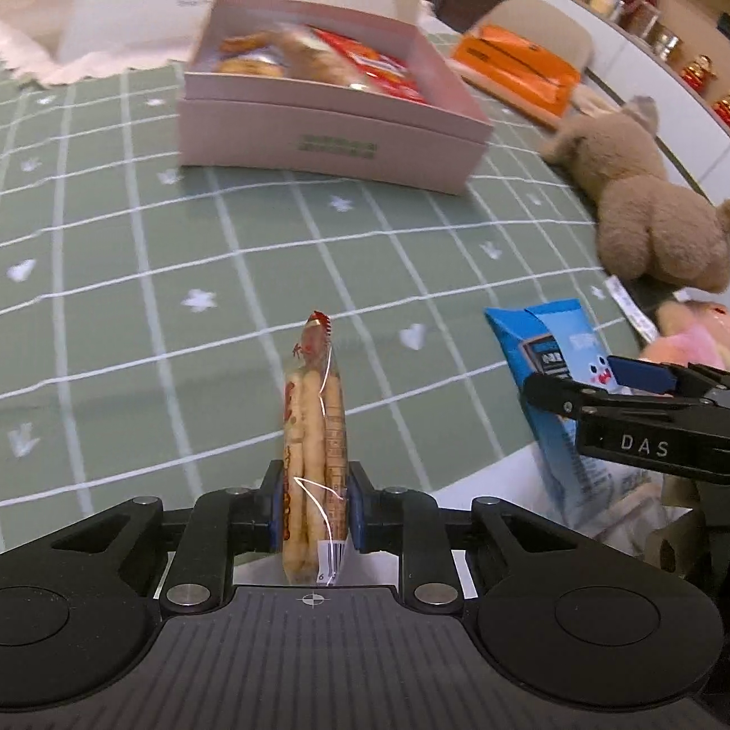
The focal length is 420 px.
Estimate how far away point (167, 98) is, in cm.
27.7
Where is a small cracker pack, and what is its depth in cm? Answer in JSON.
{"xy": [314, 485], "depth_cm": 13.1}
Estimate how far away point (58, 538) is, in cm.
6.9
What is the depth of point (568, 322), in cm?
24.3
